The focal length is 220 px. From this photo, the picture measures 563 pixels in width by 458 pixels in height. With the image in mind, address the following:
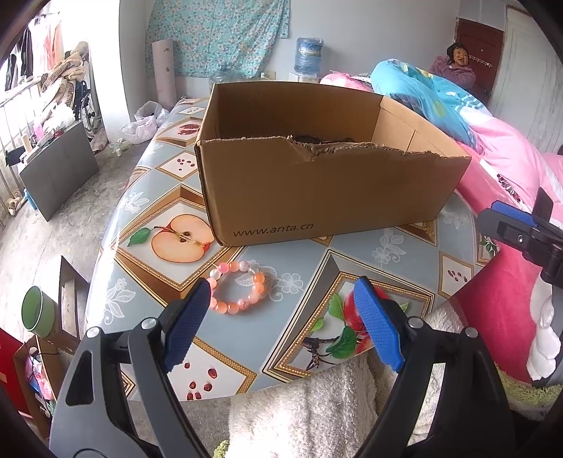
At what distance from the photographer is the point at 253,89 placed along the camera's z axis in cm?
28.6

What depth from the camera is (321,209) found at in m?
0.195

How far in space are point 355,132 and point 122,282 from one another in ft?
1.420

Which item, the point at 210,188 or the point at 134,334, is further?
the point at 210,188

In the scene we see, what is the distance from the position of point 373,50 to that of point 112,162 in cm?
267.9

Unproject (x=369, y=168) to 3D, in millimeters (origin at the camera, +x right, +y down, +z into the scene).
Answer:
(71, -47, 165)

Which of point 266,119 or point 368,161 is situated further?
point 266,119

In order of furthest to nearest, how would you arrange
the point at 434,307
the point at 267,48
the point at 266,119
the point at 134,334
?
the point at 267,48
the point at 266,119
the point at 434,307
the point at 134,334

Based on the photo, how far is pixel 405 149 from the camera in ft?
0.997

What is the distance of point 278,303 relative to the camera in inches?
6.96

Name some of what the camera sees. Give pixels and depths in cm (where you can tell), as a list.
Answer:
- cardboard box (317, 197): 18.2 cm
- table (397, 254): 22.1 cm
- person (457, 67)

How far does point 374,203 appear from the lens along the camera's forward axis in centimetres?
20.4

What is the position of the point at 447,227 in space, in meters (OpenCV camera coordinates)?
(0.246, 0.004, 0.257)

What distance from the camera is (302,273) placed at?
199 mm

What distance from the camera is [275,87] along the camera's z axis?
0.954 ft

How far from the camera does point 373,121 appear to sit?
361mm

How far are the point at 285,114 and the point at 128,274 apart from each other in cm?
32.2

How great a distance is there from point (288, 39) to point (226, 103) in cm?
203.4
